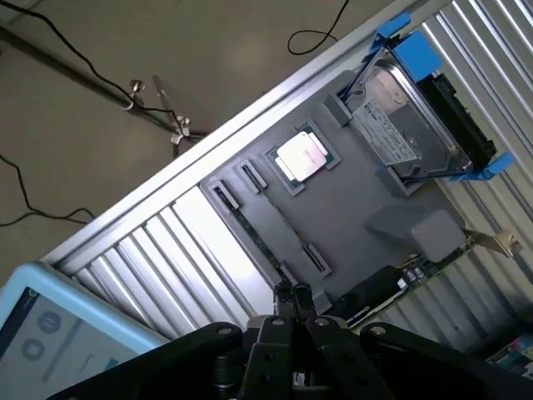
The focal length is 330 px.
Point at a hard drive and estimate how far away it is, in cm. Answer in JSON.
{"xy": [420, 132], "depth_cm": 22.7}
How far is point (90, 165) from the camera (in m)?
1.217
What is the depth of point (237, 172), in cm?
35.4
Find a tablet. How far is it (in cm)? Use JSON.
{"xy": [62, 335], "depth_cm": 33.1}
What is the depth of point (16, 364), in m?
0.334
